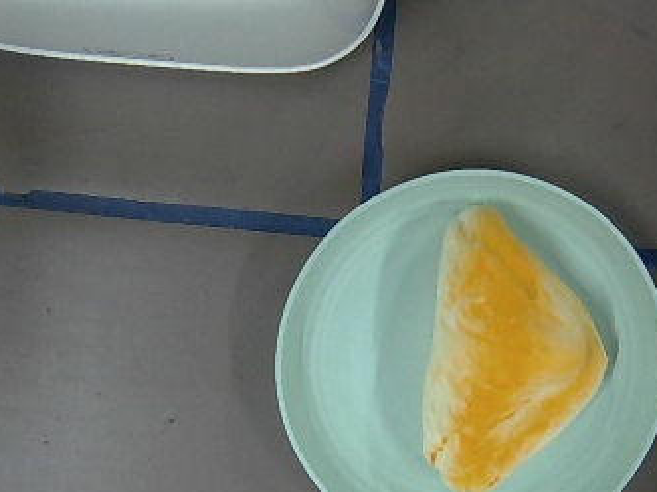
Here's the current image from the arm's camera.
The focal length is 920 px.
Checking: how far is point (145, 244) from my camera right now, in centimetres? 48.5 centimetres
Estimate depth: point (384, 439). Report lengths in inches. 18.8 inches
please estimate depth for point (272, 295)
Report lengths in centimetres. 48.4 centimetres
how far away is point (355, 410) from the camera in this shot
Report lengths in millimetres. 476 millimetres
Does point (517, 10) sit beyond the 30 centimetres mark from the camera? yes
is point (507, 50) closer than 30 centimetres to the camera no
